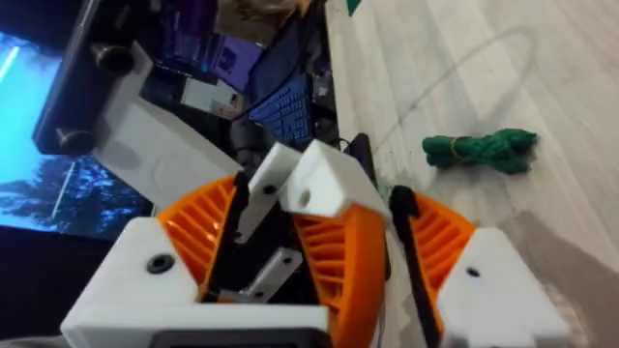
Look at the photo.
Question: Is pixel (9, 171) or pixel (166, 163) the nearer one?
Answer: pixel (166, 163)

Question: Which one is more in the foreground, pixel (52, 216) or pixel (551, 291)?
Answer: pixel (551, 291)

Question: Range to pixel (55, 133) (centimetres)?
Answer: 22.4 cm

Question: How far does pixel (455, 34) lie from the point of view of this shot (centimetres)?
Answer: 36.2 cm

